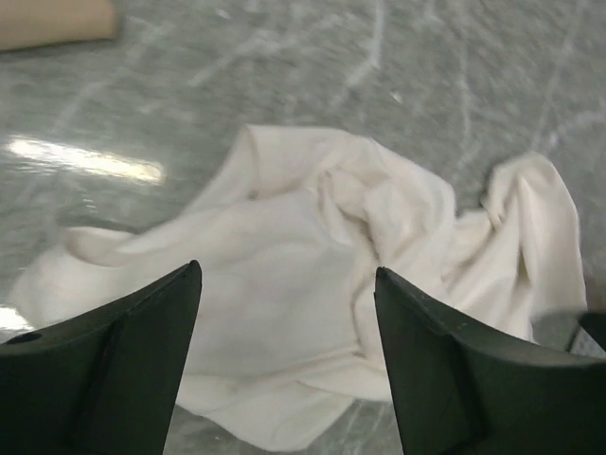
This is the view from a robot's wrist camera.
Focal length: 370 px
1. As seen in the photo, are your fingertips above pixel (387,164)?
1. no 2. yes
1. no
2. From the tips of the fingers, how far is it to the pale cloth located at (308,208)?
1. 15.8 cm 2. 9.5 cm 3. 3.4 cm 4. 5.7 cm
1. 15.8 cm
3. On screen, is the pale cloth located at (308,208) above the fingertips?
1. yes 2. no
1. yes
